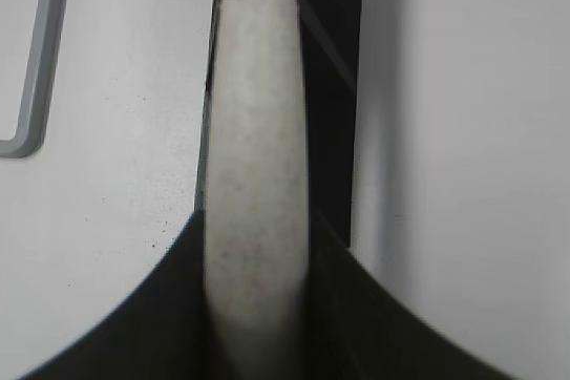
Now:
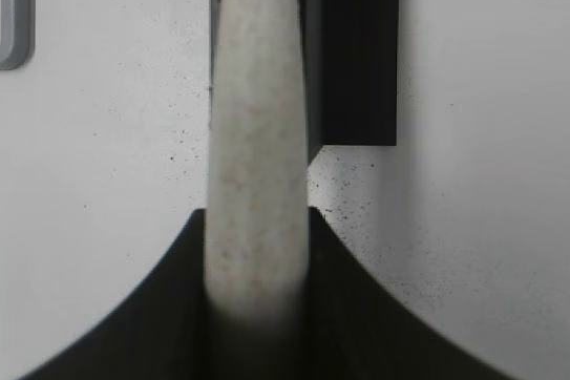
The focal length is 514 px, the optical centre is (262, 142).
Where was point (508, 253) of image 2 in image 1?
hidden
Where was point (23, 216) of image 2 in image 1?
[9, 292]
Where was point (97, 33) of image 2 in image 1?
[100, 132]
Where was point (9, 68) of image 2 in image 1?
[18, 157]
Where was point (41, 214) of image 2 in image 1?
[26, 291]
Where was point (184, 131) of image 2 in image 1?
[167, 222]
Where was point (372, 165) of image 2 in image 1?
hidden
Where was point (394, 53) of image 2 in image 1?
[350, 168]
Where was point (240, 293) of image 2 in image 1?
moved
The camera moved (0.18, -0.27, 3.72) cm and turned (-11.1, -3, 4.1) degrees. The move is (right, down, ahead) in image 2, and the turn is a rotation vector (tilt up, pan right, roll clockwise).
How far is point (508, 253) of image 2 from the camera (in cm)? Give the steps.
In image 1: hidden, so can't triangulate
Depth ≈ 21.5 cm
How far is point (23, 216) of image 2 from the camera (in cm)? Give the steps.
In image 1: (9, 292)
Lens distortion: small
Corrected for the turn = (9, 292) rotated by (11.1, 3, -4.1) degrees = (58, 202)
Shift in x = 58 − 23 = 35 px
Pixels from centre = 58 − 262 = -204 px
Depth = (focal length × move right − pixels from centre × move ahead) ÷ shift = (514 × 0.18 − (-204) × 3.72) ÷ 35 = (92.52 − (-758.88)) ÷ 35 = 851.4 ÷ 35 = 24.3 cm
